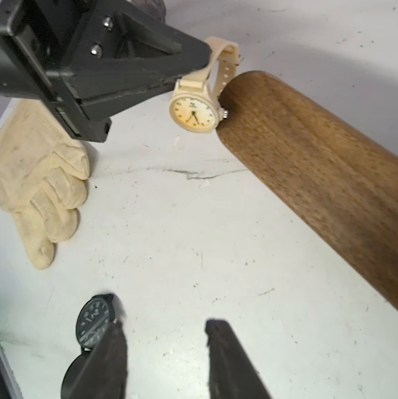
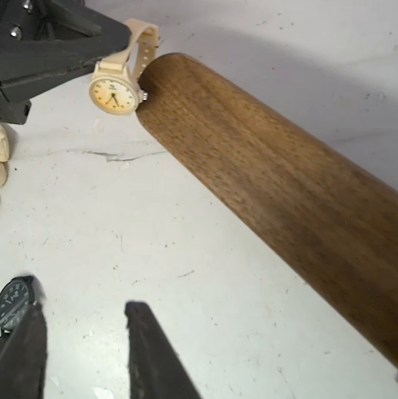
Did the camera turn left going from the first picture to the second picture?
no

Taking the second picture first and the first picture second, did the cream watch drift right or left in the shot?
right

